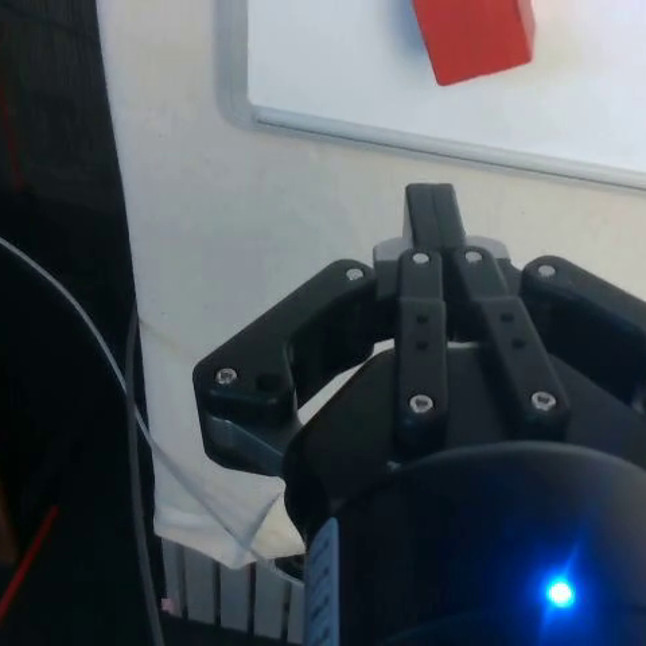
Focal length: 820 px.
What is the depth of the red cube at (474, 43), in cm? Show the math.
Actual size: about 5.2 cm
Endpoints: (425, 43), (532, 43)
Size in the image = 532 - 425 = 107 px
Depth = focal length * actual size / size in the image = 820 * 5.2 / 107 = 39.9 cm
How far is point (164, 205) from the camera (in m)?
0.590
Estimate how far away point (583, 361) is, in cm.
18.5
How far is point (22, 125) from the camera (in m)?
1.543
